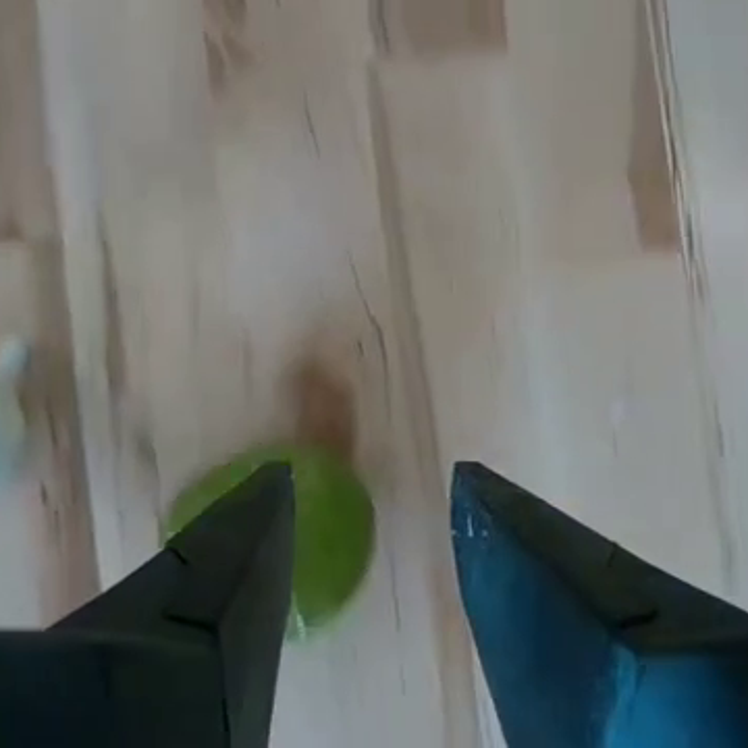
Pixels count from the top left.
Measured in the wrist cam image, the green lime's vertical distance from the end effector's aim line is 37 mm down.
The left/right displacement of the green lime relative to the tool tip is 6 mm left.
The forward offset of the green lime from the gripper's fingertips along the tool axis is 59 mm.
